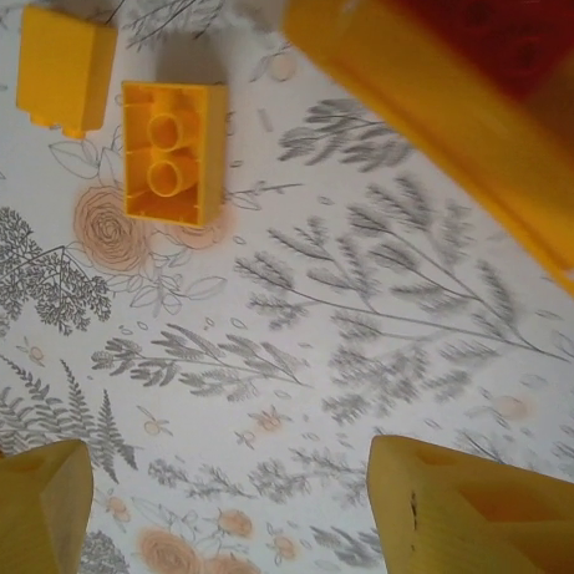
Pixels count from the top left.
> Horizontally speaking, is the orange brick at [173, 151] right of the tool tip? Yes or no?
no
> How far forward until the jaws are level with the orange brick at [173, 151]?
approximately 10.4 cm
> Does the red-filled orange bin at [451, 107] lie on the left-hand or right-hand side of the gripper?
right
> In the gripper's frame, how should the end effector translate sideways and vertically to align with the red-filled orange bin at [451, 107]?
right 5.4 cm; up 5.9 cm
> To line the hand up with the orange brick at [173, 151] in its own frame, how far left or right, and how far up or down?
left 1.8 cm; up 3.9 cm
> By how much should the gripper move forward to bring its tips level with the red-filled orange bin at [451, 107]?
approximately 5.3 cm
